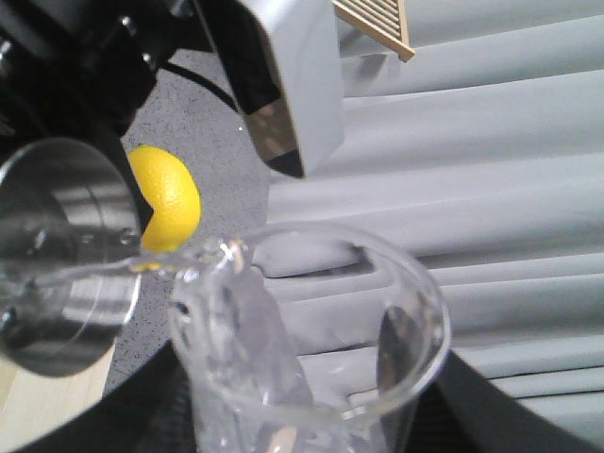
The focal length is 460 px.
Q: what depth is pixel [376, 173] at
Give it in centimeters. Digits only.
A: 84.0
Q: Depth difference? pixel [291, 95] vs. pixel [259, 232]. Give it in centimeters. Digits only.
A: 2.7
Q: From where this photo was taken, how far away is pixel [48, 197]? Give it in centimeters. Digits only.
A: 11.8
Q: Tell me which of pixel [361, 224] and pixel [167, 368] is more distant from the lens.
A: pixel [361, 224]
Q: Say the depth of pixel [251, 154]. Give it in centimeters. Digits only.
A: 76.4
